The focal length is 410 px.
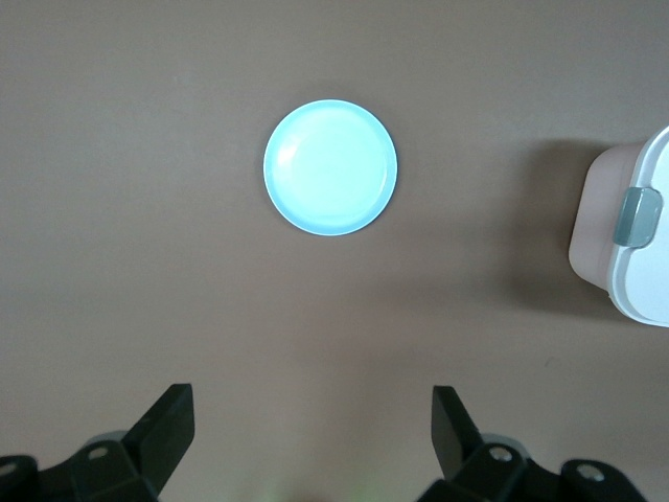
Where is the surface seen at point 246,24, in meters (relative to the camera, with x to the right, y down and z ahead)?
(-0.125, -0.314, 0.548)

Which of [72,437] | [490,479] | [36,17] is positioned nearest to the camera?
[490,479]

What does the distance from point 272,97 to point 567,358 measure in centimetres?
60.3

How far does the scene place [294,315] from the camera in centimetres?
62.7

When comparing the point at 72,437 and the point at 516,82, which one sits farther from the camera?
the point at 72,437

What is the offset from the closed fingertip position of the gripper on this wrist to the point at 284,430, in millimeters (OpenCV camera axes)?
(-77, 226, 500)

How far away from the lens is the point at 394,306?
62.5cm

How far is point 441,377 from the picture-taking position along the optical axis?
2.125 ft

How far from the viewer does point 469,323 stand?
63.1 cm

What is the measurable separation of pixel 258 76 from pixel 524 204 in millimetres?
423

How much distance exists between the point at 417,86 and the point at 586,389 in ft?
1.798

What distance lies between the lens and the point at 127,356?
0.639 meters

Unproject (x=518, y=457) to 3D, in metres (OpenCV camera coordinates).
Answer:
(0.047, 0.052, 0.104)

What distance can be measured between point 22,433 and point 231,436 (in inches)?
13.58

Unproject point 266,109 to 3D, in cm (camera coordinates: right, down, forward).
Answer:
(-10.1, -20.6, 56.9)

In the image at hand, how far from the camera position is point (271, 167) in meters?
0.574

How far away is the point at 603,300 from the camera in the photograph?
0.624 m

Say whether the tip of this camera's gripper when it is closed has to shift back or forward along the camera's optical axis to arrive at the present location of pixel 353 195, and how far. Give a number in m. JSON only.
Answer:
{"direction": "forward", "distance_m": 0.421}

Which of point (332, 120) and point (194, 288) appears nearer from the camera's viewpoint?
point (332, 120)

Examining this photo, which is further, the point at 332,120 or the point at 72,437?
the point at 72,437

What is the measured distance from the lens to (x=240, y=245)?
60.6cm

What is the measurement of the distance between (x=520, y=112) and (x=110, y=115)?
0.581m

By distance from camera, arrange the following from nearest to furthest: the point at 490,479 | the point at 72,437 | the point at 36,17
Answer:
the point at 490,479 → the point at 36,17 → the point at 72,437

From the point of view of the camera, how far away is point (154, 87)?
56.3cm

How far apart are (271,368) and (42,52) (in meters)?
0.556

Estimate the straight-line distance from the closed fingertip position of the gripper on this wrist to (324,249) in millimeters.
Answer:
449

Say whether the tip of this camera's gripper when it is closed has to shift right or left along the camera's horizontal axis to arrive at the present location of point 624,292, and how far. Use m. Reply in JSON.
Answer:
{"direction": "right", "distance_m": 0.338}
